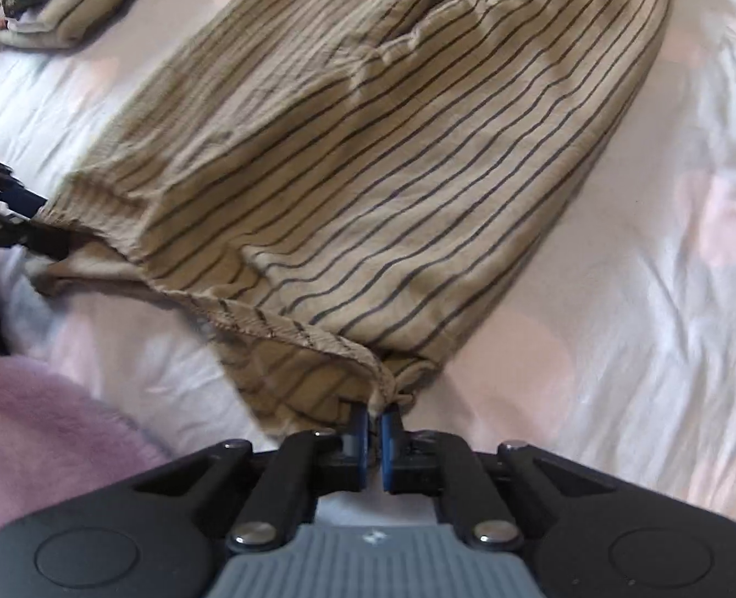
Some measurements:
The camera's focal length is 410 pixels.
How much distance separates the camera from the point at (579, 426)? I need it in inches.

Approximately 6.3 inches.

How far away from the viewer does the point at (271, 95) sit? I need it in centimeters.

Estimated at 22.8 centimeters.

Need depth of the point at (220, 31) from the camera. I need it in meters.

Around 0.259 meters.

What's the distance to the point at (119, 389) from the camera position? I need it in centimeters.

Looks like 20.3 centimeters.

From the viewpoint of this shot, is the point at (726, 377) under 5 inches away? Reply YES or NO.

NO

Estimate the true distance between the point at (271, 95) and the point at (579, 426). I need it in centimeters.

About 24.7 centimeters, straight-line.

